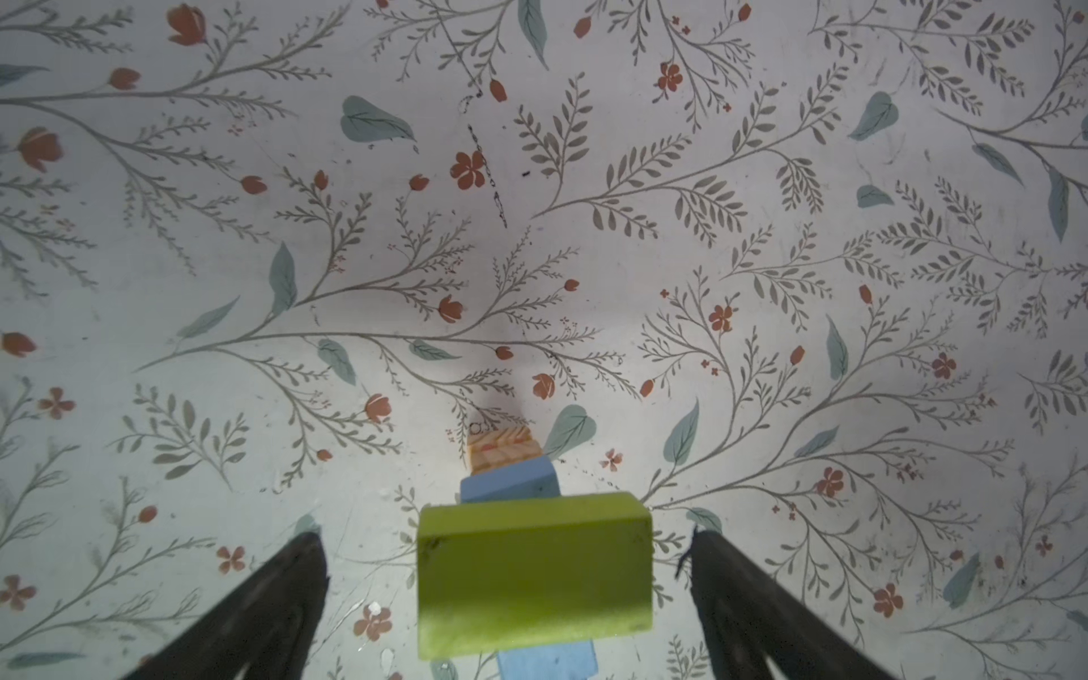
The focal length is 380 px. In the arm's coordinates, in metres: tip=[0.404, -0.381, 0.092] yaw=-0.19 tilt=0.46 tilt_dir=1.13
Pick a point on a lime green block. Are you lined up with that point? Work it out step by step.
Lime green block: pixel (538, 570)
Spot straight below the gripper: (510, 557)
Error right in the image ≈ 0.006 m
Error up in the image ≈ -0.002 m
Image right, in the arm's axes = (cos(yaw), sin(yaw)) = (cos(-0.19), sin(-0.19)) = (0.982, -0.189)
Image up, in the arm's axes = (-sin(yaw), cos(yaw)) = (0.189, 0.982)
Move = error right * image right + error up * image up = 0.006 * (0.982, -0.189) + (-0.002) * (0.189, 0.982) = (0.006, -0.003) m
New position = tip + move = (0.404, -0.381) + (0.006, -0.003) = (0.410, -0.384) m
Distance to move = sqrt(0.006^2 + (-0.003)^2) = 0.007 m
Lined up (within 0.02 m)? 0.007 < 0.02, so yes
